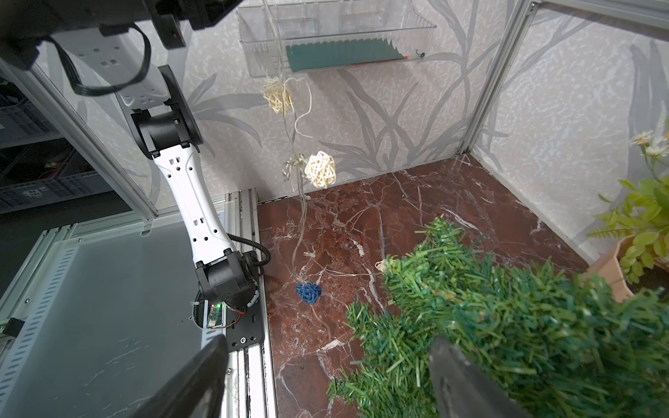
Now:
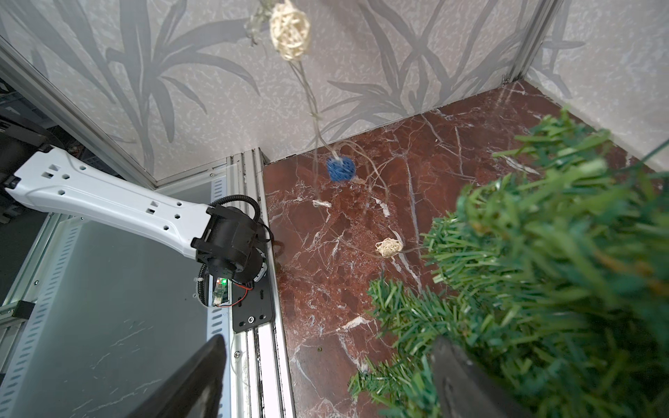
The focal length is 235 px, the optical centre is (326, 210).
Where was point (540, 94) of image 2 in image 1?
[481, 167]
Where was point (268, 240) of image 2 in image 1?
[260, 271]
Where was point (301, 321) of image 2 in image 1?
[286, 343]
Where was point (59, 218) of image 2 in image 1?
[53, 239]
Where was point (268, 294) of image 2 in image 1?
[258, 318]
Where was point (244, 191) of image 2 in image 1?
[240, 226]
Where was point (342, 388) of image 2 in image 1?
[319, 400]
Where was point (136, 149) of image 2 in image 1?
[145, 182]
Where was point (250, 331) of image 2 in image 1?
[241, 351]
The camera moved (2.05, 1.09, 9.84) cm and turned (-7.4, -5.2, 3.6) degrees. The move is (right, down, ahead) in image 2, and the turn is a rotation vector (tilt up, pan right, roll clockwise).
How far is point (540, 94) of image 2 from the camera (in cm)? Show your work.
In image 1: (481, 167)
Lens distortion: small, but non-square pixels can throw off triangulation
Depth ≈ 56.2 cm
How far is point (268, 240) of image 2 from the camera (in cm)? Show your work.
In image 1: (260, 271)
Lens distortion: small
Without the rotation = (260, 271) rotated by (7.4, 5.2, -3.6) degrees = (287, 242)
Shift in x = 287 - 268 = 19 px
Pixels from centre = 287 - 326 = -39 px
Depth = (focal length × move right - pixels from centre × move ahead) / shift = (235 × 2.05 - (-39) × 9.84) / 19 = (481.75 - (-383.76)) / 19 = 865.51 / 19 = 45.6 cm
